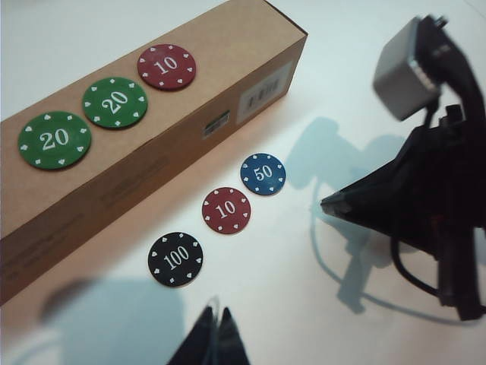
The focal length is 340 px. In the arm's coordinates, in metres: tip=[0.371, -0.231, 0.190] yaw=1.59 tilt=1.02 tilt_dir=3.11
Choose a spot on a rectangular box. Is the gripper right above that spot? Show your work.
Rectangular box: pixel (245, 46)
Where the gripper would land: (211, 353)
Error right in the picture ≈ 0.009 m
Error up in the picture ≈ 0.201 m
Picture right, in the arm's axes = (cos(yaw), sin(yaw)) = (cos(1.59), sin(1.59)) = (-0.019, 1.000)
Picture up, in the arm's axes = (-sin(yaw), cos(yaw)) = (-1.000, -0.019)
Move = error right × picture right + error up × picture up = 0.009 × (-0.019, 1.000) + 0.201 × (-1.000, -0.019) = (-0.201, 0.005) m
Target = tip + move = (0.371, -0.231) + (-0.201, 0.005) = (0.170, -0.226) m
Length of the move = √((-0.201)² + 0.005²) = 0.201 m
Lined up (within 0.02 m)? 0.201 ≥ 0.02, so no
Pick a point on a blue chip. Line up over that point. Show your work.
Blue chip: pixel (262, 172)
Where the gripper would land: (211, 353)
Error right in the picture ≈ 0.032 m
Error up in the picture ≈ 0.135 m
Picture right, in the arm's axes = (cos(yaw), sin(yaw)) = (cos(1.59), sin(1.59)) = (-0.019, 1.000)
Picture up, in the arm's axes = (-sin(yaw), cos(yaw)) = (-1.000, -0.019)
Move = error right × picture right + error up × picture up = 0.032 × (-0.019, 1.000) + 0.135 × (-1.000, -0.019) = (-0.136, 0.029) m
Target = tip + move = (0.371, -0.231) + (-0.136, 0.029) = (0.235, -0.202) m
Length of the move = √((-0.136)² + 0.029²) = 0.139 m
Lined up already (within 0.02 m)? 0.139 ≥ 0.02, so no
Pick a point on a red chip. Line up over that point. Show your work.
Red chip: pixel (165, 65)
Where the gripper would land: (211, 353)
Error right in the picture ≈ -0.045 m
Error up in the picture ≈ 0.169 m
Picture right, in the arm's axes = (cos(yaw), sin(yaw)) = (cos(1.59), sin(1.59)) = (-0.019, 1.000)
Picture up, in the arm's axes = (-sin(yaw), cos(yaw)) = (-1.000, -0.019)
Move = error right × picture right + error up × picture up = -0.045 × (-0.019, 1.000) + 0.169 × (-1.000, -0.019) = (-0.168, -0.048) m
Target = tip + move = (0.371, -0.231) + (-0.168, -0.048) = (0.203, -0.279) m
Length of the move = √((-0.168)² + (-0.048)²) = 0.175 m
Lined up already (within 0.02 m)? 0.175 ≥ 0.02, so no
